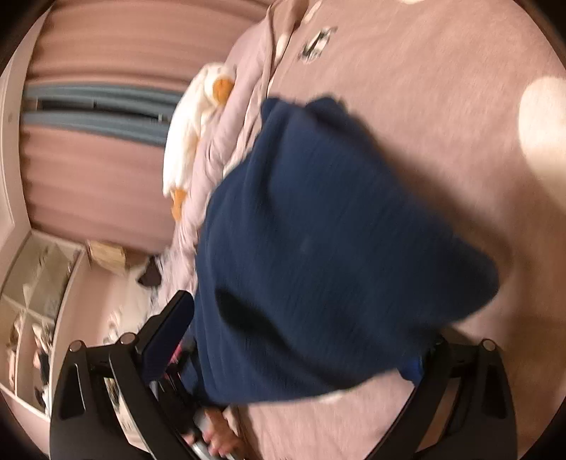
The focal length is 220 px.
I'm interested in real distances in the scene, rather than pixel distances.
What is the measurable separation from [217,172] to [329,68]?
435mm

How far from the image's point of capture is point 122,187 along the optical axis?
1285mm

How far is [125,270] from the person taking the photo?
5.438 feet

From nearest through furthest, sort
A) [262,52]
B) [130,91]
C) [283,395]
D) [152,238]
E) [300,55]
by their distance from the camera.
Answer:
[283,395] → [300,55] → [262,52] → [130,91] → [152,238]

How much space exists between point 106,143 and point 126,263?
3.846 feet

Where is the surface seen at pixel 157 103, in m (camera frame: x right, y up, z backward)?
(-0.774, 0.794, -0.995)

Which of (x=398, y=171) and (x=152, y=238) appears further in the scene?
(x=152, y=238)

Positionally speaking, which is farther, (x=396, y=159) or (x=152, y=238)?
(x=152, y=238)

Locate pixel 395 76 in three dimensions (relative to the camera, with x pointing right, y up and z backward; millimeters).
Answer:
(84, 117, -116)

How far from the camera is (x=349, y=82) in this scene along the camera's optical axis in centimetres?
16.4

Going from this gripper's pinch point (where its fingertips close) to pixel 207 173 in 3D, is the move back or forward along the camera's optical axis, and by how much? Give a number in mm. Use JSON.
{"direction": "forward", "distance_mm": 440}

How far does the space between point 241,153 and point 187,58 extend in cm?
104.1

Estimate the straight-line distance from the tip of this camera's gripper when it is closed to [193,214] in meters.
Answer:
0.595

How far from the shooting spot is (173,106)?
3.435 feet

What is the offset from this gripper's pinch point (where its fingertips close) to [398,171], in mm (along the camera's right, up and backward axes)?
(69, 73, 14)

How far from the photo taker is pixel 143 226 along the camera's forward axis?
1545 millimetres

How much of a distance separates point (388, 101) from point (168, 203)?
1.689 m

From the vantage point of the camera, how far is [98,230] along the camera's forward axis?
1398 millimetres

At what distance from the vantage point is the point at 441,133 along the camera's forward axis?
0.288ft

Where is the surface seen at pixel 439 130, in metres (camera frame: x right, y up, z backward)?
(0.088, 0.057, -0.089)

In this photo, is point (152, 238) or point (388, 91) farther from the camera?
point (152, 238)

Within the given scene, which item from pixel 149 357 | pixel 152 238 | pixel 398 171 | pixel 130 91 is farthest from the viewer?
pixel 152 238

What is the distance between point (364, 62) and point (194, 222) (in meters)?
0.639

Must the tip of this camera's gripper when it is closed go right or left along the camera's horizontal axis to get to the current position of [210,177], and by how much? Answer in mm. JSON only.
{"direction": "left", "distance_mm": 205}

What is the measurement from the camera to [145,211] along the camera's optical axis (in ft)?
4.844

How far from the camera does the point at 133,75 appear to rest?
810 mm

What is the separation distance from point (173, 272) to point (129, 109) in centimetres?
110.1
